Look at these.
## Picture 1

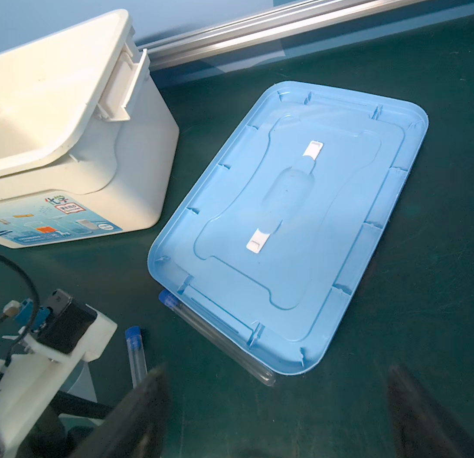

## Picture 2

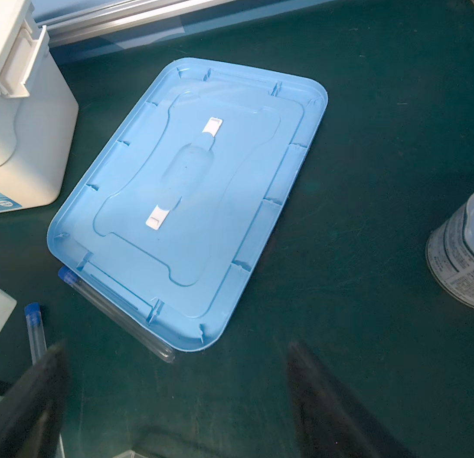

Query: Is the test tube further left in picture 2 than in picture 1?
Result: yes
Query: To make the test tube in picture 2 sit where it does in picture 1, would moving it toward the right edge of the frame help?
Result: yes
